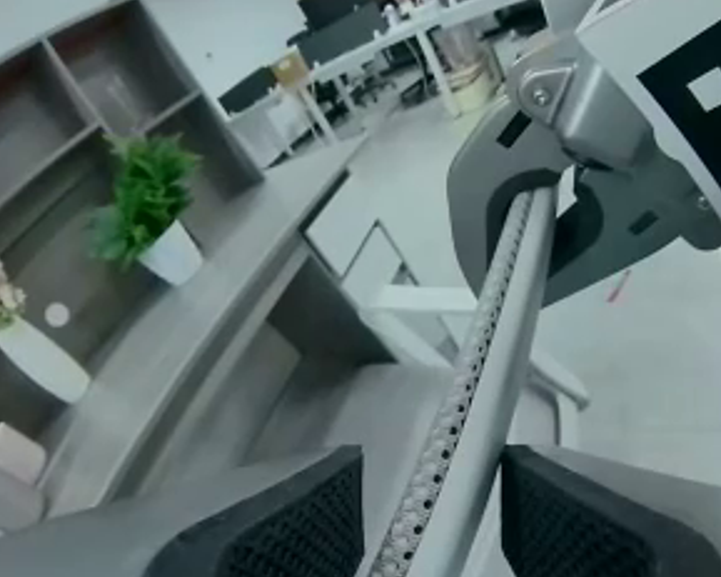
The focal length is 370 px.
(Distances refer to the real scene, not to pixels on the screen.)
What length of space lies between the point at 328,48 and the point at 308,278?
2.642m

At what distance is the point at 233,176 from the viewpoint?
39.14 inches

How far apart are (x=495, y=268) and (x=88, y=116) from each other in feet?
2.874

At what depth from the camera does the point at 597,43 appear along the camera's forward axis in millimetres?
71

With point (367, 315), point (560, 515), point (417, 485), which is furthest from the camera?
point (367, 315)

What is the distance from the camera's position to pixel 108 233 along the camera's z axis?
64.3 centimetres

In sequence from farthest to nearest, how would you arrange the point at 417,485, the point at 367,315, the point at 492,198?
the point at 367,315 > the point at 492,198 > the point at 417,485

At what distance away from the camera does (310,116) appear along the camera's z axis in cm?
403.1

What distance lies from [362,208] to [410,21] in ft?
7.293

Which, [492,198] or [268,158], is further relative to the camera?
[268,158]

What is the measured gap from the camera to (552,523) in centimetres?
6.7

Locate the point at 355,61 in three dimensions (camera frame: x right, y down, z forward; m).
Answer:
(-0.079, -1.753, 2.632)

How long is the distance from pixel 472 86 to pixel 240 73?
2.796 meters

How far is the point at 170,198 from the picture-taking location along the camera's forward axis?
68.1 cm

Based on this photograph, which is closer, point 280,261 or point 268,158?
point 280,261

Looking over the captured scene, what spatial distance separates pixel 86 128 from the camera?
652mm

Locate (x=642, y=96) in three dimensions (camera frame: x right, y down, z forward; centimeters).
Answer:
(7.2, -5.0, 7.4)

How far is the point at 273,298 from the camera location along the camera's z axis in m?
0.648

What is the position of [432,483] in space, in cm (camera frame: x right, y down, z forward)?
(1.7, 4.9, 8.8)

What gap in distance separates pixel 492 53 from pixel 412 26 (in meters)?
0.819

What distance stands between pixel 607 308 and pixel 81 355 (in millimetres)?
1326

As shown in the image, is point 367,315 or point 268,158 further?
point 268,158

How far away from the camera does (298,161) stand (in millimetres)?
940
